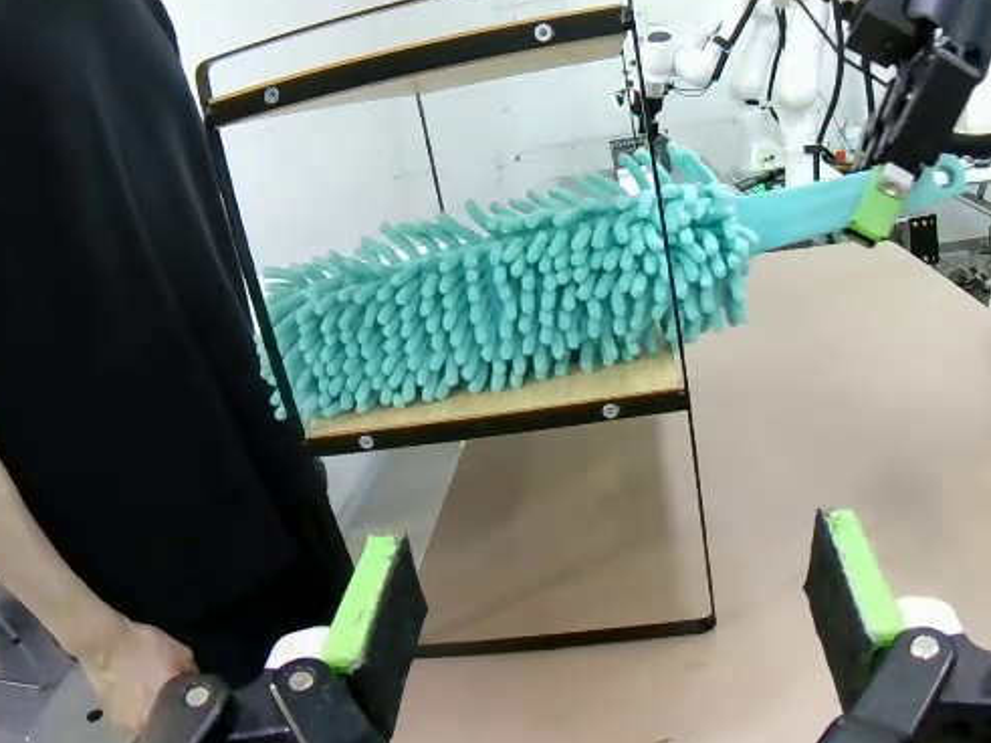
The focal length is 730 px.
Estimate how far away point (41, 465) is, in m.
0.415
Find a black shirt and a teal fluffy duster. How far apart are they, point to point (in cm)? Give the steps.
Black shirt: at (73, 249), depth ≈ 42.5 cm
Teal fluffy duster: at (547, 289), depth ≈ 37.2 cm
Gap across the image ≈ 33.0 cm
Depth gap = 42.5 - 37.2 = 5.3 cm
Straight-line distance = √(gap across the image² + depth gap²) = √(33.0² + 5.3²) = 33.4 cm
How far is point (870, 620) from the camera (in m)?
0.099
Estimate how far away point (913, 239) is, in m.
1.960
